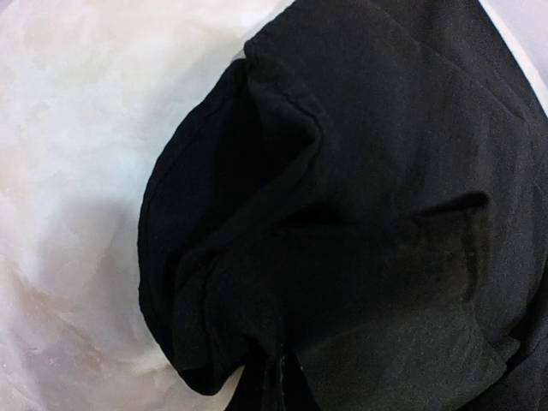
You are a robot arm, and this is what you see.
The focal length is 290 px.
Prompt: Find the depth of the point at (375, 389). Use cm. Roughly is fine. Answer in JSON.
Response: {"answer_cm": 11}

Prompt: Between the point at (399, 350) and the point at (189, 382), which is further from where the shot was taken? Answer in JSON.
Response: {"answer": "point at (399, 350)"}

Prompt: What's the as-the-crow-flies distance from the point at (189, 382) to the point at (399, 350)? Use cm. Roughly is fine. Answer in JSON.
Response: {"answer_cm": 10}

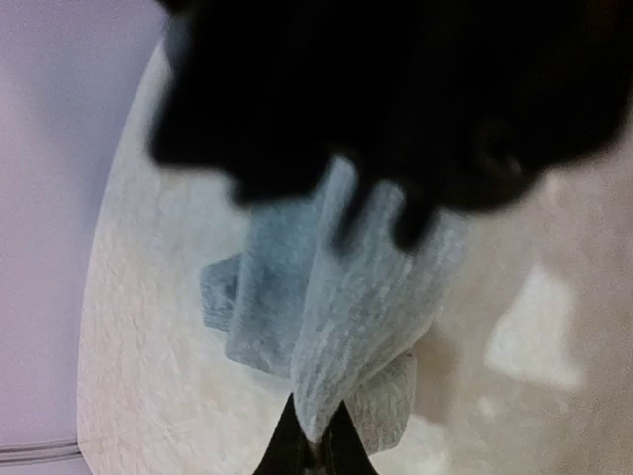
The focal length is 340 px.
Prompt: Find the depth of the point at (86, 118). Use cm. Roughly is fine. Answer in JSON.
Response: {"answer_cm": 41}

Prompt: Between the point at (199, 324) and the point at (36, 98), which is further from where the shot was taken? Answer in JSON.
Response: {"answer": "point at (36, 98)"}

Prompt: What's the as-the-crow-flies distance from the point at (75, 330) to the point at (515, 423)? Use cm. Roughly is fine. Answer in JSON.
Response: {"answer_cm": 62}

